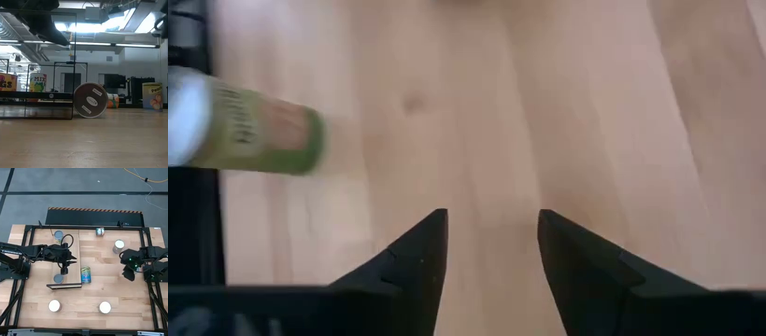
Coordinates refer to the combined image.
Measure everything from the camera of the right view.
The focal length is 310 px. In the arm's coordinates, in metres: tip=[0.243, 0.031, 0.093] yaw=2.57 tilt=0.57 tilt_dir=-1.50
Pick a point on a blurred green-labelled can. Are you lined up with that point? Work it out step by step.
Blurred green-labelled can: pixel (253, 135)
Spot straight below the gripper: (539, 209)
Offset right in the image ≈ -0.194 m
Offset up in the image ≈ 0.052 m
Image right, in the arm's axes = (cos(yaw), sin(yaw)) = (cos(2.57), sin(2.57)) = (-0.841, 0.541)
Image up, in the arm's axes = (-sin(yaw), cos(yaw)) = (-0.541, -0.841)
Move = offset right * image right + offset up * image up = -0.194 * (-0.841, 0.541) + 0.052 * (-0.541, -0.841) = (0.135, -0.149) m
New position = tip + move = (0.243, 0.031) + (0.135, -0.149) = (0.378, -0.118) m
Length of the move = sqrt(0.135^2 + (-0.149)^2) = 0.201 m
Lined up (within 0.02 m)? 0.201 >= 0.02, so no
